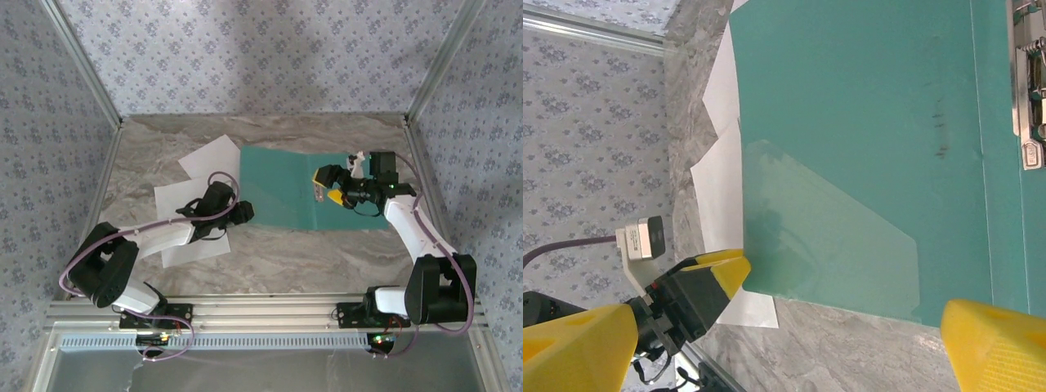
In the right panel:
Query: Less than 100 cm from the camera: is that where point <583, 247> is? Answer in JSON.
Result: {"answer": true}
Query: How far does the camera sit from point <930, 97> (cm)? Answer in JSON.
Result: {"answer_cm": 20.6}
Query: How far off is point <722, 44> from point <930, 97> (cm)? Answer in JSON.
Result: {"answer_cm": 39.3}
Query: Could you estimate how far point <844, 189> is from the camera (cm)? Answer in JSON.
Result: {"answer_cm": 26.6}
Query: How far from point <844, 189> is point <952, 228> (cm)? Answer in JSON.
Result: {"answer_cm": 8.7}
